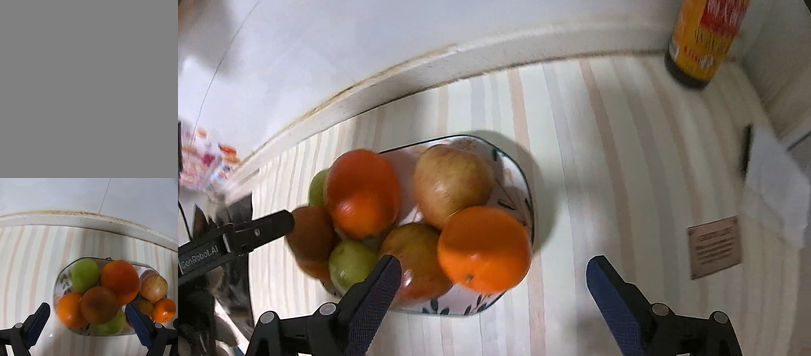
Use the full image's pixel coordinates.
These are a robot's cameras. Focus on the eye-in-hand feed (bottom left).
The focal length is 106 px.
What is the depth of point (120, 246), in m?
0.26
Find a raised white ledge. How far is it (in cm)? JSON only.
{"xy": [87, 219], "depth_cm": 22.8}
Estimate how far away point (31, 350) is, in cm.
18.2
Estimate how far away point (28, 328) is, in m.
0.07
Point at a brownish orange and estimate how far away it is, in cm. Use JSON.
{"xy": [99, 305], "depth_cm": 12.7}
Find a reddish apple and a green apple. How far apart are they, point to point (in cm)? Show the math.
Reddish apple: pixel (153, 287), depth ≈ 18.7 cm
Green apple: pixel (85, 274), depth ≈ 17.5 cm
Gap in the image plane ≈ 14.1 cm
Depth gap = 18.7 - 17.5 = 1.2 cm
Distance = sqrt(gap in the image plane^2 + depth gap^2) = sqrt(14.1^2 + 1.2^2) = 14.2 cm
